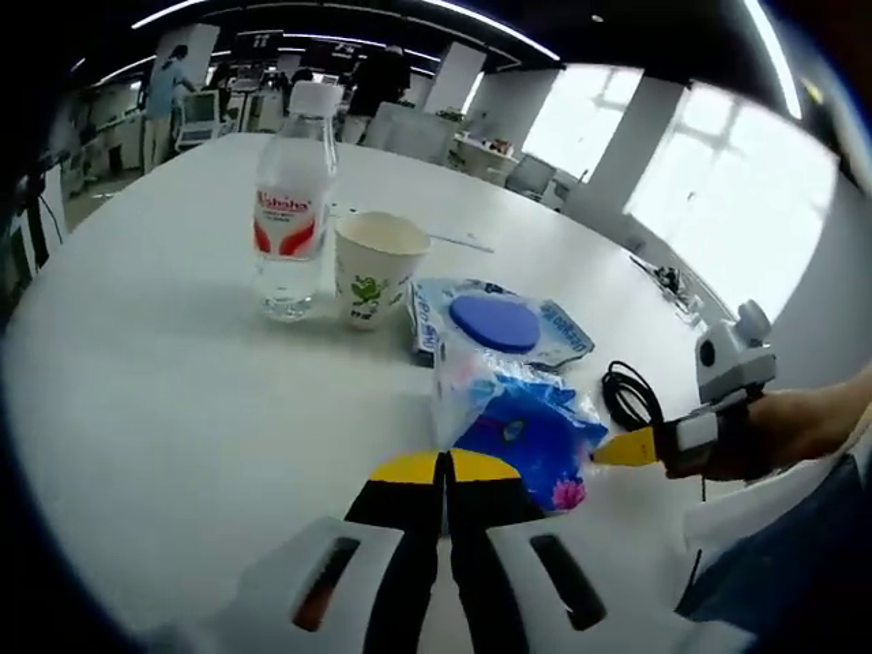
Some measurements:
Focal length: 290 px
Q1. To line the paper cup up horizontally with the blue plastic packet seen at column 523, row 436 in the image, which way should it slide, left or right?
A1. Right.

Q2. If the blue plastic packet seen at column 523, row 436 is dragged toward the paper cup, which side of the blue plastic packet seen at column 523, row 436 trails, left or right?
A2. Right.

